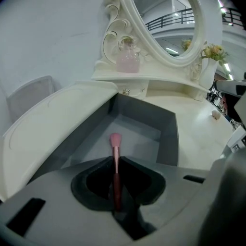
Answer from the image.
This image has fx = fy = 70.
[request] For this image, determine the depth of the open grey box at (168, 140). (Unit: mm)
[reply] 112
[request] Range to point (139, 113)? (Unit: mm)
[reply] 152
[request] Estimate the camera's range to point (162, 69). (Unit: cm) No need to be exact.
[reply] 29
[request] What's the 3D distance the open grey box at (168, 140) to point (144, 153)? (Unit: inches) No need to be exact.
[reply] 2
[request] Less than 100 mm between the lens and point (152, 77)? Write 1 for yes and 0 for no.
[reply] 0
